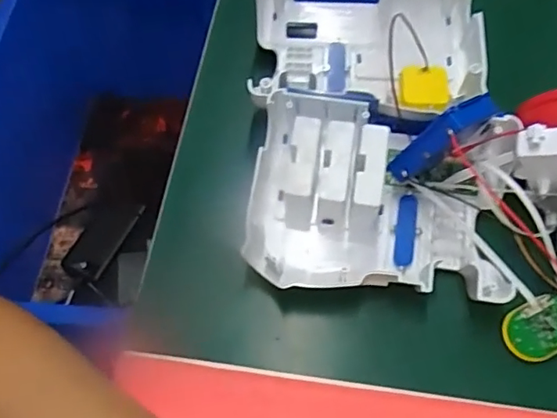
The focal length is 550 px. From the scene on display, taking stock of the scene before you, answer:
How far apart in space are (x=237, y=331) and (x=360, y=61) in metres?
0.292

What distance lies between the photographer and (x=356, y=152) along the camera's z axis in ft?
1.234

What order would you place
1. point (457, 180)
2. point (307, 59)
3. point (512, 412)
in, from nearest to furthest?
point (512, 412) → point (457, 180) → point (307, 59)

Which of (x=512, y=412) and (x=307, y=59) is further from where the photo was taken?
(x=307, y=59)

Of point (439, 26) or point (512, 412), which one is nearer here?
point (512, 412)

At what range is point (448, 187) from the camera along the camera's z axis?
1.345 ft

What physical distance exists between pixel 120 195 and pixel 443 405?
68.0 cm

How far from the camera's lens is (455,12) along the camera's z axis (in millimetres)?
479

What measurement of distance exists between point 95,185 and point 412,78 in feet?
2.164

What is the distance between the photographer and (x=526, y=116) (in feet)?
1.253

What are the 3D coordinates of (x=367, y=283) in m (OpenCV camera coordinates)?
(0.061, 0.051, 0.375)

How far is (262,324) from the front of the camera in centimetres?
55.9

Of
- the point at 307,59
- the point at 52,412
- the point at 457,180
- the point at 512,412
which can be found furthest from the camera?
the point at 307,59

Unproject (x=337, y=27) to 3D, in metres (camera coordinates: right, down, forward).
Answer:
(0.053, -0.163, 0.491)

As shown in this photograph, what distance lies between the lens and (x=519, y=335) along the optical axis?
1.200 feet

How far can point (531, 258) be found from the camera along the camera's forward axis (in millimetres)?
394

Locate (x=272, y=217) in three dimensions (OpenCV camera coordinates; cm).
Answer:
(-0.4, 0.6, 41.9)

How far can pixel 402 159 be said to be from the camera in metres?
0.378

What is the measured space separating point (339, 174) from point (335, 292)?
3.33 inches

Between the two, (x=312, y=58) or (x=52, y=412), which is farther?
(x=312, y=58)

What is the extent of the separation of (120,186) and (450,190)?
640mm

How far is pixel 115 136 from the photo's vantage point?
38.99 inches

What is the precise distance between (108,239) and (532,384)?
0.663 meters
